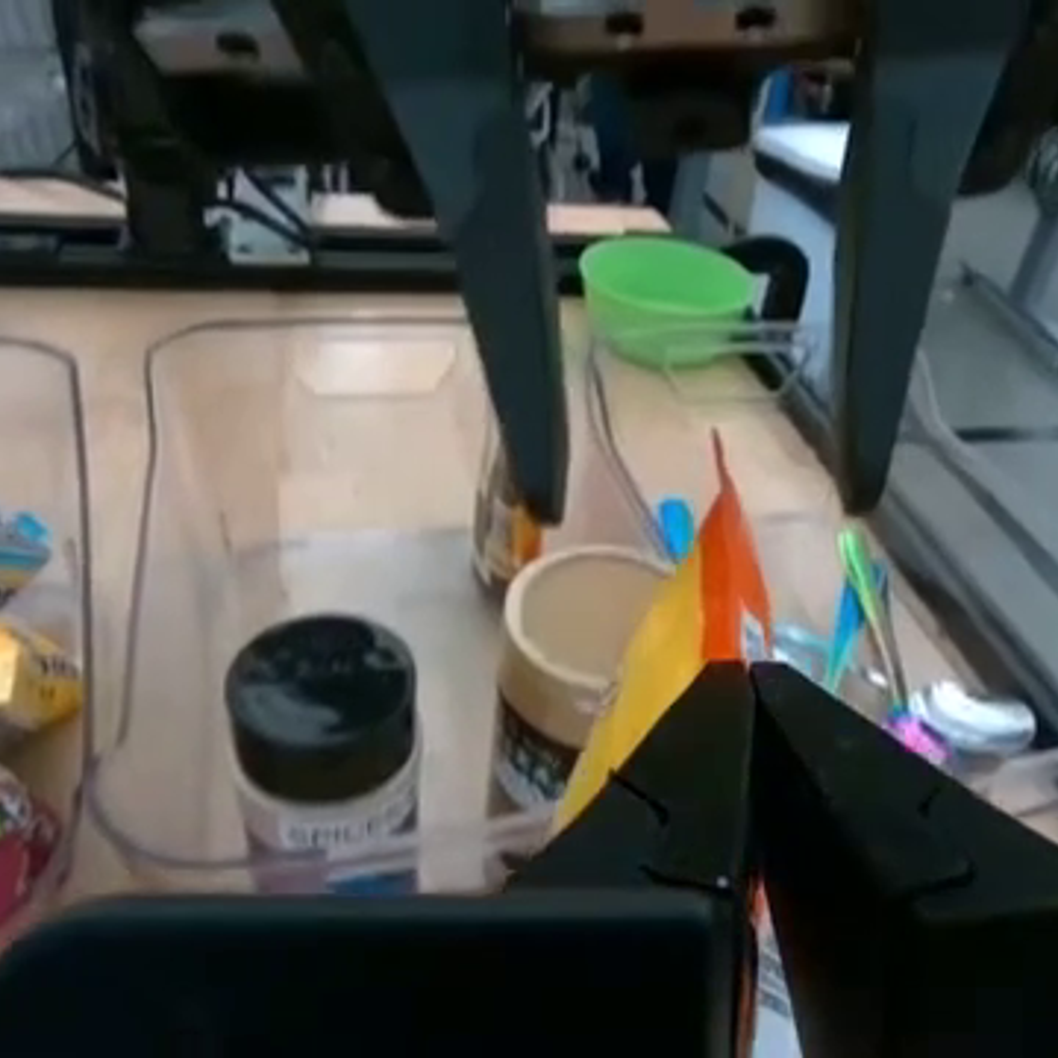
Suppose someone rolled the black cap seen at (324,674) directly at the tan lid. Would it head toward the left or right of the photo?
Answer: Right
In a depth map where nearer surfaces are rendered brighter, which of the orange snack packet seen at (709,615) or the tan lid would appear brighter?
Answer: The orange snack packet
From the camera's view, the space between the tan lid and the black cap seen at (324,674) lies on which side of the tan lid, left or right?
Answer: Left
Pushing the orange snack packet seen at (709,615) from its left side in the image, would it travel toward the edge or the middle of the photo?
Answer: The edge
Which wording, farther from or closer to, turns 'the orange snack packet seen at (709,615) is ___ the lens than the black cap seen at (324,674)' into a correct statement?
Answer: Closer to
